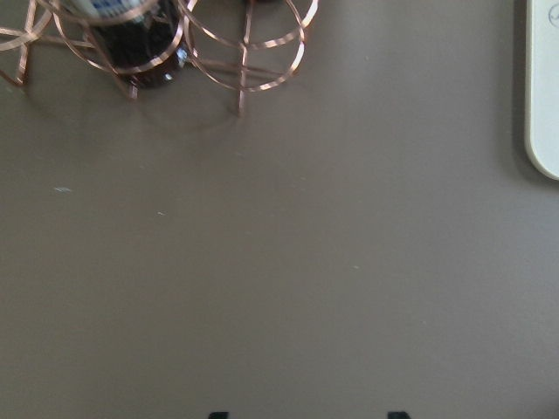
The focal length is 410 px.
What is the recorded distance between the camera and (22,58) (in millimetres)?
394

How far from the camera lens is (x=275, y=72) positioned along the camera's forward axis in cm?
40.0

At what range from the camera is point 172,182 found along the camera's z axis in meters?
0.384

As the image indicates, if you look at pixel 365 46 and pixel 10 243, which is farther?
pixel 365 46

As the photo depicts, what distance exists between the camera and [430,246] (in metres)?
0.384

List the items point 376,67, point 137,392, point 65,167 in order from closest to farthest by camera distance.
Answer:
point 137,392, point 65,167, point 376,67

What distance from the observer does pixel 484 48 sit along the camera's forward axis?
0.417 metres

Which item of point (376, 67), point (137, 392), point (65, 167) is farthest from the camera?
point (376, 67)

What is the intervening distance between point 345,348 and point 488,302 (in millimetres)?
142

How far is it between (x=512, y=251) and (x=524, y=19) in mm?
245

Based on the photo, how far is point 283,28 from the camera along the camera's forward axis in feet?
1.344

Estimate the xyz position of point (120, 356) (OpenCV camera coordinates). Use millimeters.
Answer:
(-142, 129, 360)

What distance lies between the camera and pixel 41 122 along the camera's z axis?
387 mm

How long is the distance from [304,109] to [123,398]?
31.2 cm

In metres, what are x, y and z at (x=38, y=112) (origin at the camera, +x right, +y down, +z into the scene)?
(-0.231, -0.096, 0.388)

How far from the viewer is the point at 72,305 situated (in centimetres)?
36.5

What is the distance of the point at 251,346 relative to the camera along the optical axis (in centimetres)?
36.4

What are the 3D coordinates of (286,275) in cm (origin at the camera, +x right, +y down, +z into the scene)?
(0.6, 5.9, 37.5)

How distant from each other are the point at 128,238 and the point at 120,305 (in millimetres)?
61

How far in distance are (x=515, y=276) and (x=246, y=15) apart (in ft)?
1.198

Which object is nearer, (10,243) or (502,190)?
(10,243)

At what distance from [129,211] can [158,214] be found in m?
0.027

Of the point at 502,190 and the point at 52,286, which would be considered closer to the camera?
the point at 52,286
